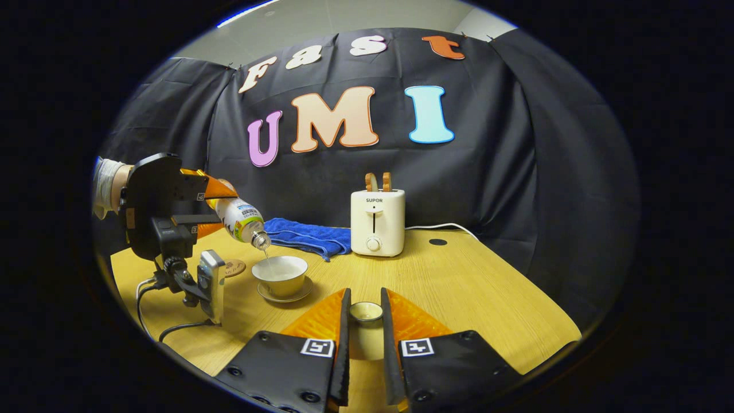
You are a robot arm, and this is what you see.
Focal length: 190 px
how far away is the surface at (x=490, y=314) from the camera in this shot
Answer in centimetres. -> 17.5 centimetres
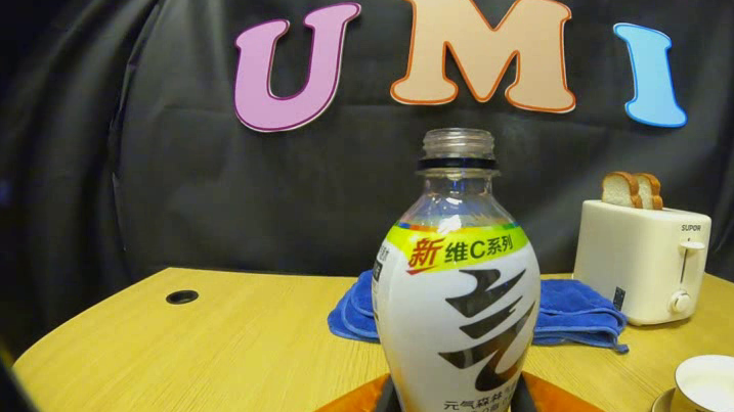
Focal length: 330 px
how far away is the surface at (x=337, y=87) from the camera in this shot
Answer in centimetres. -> 58.5 centimetres
